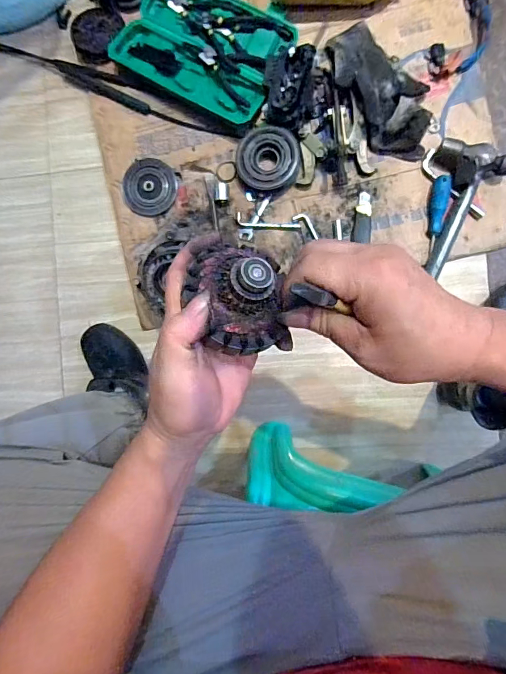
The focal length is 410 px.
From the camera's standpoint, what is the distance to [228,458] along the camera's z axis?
2.582 feet

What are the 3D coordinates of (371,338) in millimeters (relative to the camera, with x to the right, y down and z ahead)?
(69, 0, 240)

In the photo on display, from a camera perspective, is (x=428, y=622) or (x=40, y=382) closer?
(x=428, y=622)

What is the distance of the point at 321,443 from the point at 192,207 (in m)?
0.504

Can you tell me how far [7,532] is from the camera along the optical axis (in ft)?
1.044

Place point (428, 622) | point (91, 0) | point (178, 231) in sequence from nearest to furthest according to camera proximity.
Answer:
point (428, 622)
point (178, 231)
point (91, 0)

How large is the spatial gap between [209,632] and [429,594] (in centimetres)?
18.9

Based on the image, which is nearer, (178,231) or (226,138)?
(178,231)

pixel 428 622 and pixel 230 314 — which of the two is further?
pixel 428 622

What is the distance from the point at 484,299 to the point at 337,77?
0.454 meters

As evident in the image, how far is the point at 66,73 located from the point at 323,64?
501 mm

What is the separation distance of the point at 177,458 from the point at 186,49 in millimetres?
760

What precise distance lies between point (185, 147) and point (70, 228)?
28.0 centimetres

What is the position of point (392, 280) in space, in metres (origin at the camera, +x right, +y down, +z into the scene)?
(0.077, -0.032, 0.225)

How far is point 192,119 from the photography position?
0.752 m

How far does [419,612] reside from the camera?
0.342 meters

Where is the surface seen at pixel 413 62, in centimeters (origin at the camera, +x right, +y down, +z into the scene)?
(28.2, -48.5, 70.8)

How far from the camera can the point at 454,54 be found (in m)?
0.694

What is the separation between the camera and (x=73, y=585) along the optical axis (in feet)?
0.902

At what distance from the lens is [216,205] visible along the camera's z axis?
2.464ft

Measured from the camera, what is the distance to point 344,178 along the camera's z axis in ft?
2.352

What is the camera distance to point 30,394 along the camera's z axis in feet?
2.696

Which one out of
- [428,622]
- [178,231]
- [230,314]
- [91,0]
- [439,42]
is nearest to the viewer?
[230,314]
